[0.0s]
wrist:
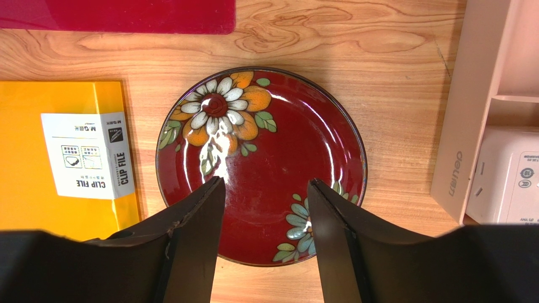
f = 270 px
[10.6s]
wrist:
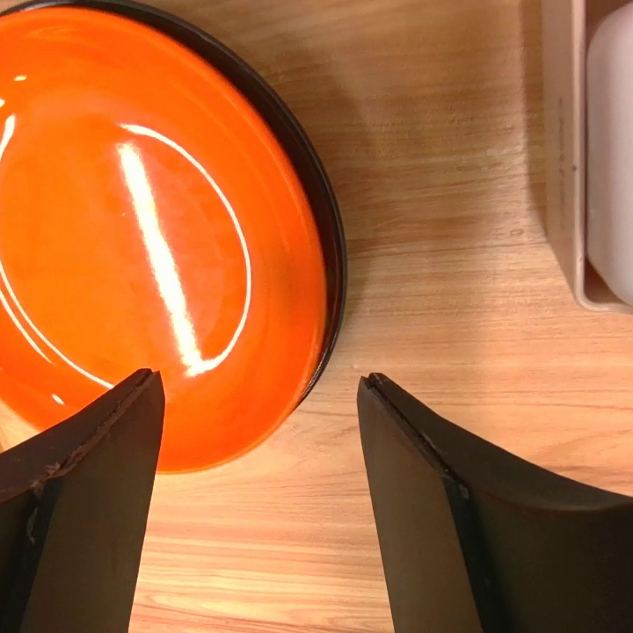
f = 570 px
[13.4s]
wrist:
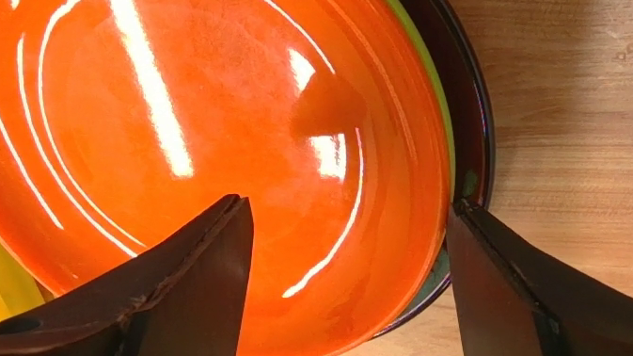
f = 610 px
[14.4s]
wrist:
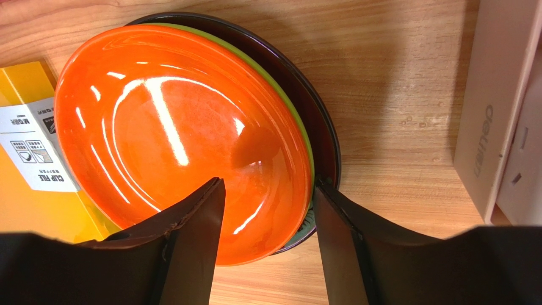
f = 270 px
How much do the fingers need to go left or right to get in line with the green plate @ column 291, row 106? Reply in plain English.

Estimate: 0.011 m right.

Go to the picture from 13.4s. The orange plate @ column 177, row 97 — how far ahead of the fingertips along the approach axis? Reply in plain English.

Looks like 0.034 m.

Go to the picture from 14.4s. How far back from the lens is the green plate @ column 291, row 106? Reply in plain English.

I'd say 0.122 m.

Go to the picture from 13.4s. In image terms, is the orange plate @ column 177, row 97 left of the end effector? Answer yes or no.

yes

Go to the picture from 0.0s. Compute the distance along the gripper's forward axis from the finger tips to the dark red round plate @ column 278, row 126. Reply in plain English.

Something like 0.058 m.

